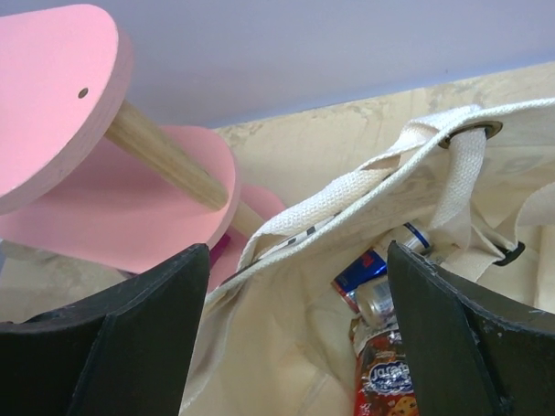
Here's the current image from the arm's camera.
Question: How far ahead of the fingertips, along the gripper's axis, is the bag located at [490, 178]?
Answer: 6.1 centimetres or so.

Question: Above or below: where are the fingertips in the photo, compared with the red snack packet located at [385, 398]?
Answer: The fingertips appear above the red snack packet located at [385, 398] in the photo.

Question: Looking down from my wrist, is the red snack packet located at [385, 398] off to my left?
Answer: no

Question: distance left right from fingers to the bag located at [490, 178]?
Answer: 11.0 centimetres right, approximately.

